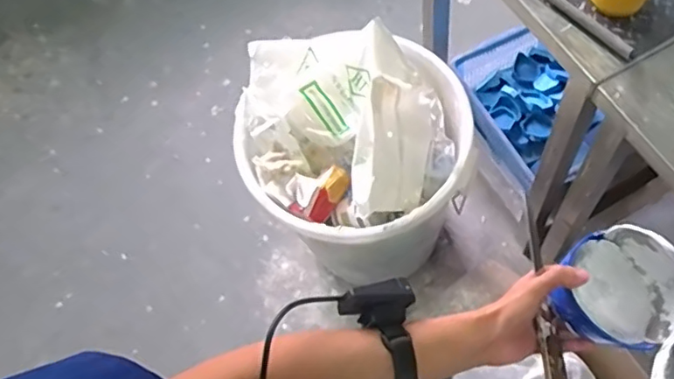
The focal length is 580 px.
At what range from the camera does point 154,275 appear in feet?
5.636

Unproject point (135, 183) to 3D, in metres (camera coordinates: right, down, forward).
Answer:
(-0.588, -0.014, 1.843)

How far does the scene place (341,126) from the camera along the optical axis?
1213mm

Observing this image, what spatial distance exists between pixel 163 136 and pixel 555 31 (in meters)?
1.313

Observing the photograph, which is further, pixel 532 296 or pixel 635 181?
pixel 635 181

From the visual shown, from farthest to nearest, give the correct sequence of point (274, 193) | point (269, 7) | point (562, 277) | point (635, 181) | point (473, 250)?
1. point (269, 7)
2. point (473, 250)
3. point (635, 181)
4. point (274, 193)
5. point (562, 277)

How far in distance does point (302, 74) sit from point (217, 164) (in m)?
0.668

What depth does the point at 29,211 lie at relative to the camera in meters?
1.863

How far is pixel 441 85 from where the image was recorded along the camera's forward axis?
126.0cm

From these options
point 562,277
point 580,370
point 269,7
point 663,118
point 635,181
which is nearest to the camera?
point 562,277

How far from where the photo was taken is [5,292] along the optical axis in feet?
5.742

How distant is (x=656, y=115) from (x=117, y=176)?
5.060 feet

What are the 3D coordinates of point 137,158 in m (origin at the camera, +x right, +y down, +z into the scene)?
(-0.591, -0.089, 1.880)

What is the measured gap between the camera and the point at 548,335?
0.573m

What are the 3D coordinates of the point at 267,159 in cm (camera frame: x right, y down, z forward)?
(-13.4, -5.9, 122.6)

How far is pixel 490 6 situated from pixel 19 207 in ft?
5.299

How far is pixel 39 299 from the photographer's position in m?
1.725

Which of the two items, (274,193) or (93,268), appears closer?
(274,193)

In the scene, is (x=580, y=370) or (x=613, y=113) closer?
(x=613, y=113)

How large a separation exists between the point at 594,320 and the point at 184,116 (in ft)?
5.166

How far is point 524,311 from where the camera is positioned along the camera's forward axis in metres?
0.537

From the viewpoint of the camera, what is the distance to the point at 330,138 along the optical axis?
1209mm
